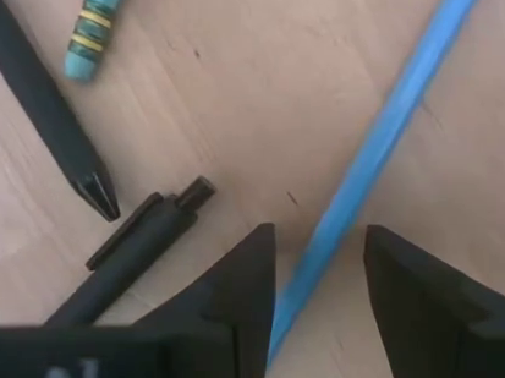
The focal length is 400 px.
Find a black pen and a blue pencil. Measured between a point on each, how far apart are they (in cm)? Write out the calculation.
Black pen: pixel (138, 244), depth: about 9.5 cm
Blue pencil: pixel (389, 137), depth: about 9.4 cm
Difference in the image plane: about 6.5 cm
Depth difference = 9.5 - 9.4 = 0.1 cm
Distance = sqrt(difference in the image plane^2 + depth difference^2) = sqrt(6.5^2 + 0.1^2) = 6.5 cm
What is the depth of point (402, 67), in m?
0.09
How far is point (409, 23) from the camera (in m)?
0.09
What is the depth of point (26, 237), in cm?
10.3
